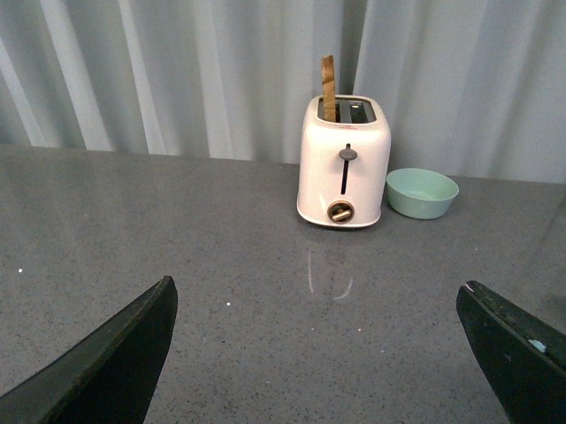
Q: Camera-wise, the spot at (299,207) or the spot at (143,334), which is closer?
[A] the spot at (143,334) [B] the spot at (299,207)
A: A
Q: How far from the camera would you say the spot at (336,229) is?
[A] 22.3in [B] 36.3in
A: A
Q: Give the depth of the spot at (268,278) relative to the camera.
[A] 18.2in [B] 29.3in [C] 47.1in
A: A
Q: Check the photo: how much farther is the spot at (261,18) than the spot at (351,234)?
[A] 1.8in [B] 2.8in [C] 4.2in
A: C
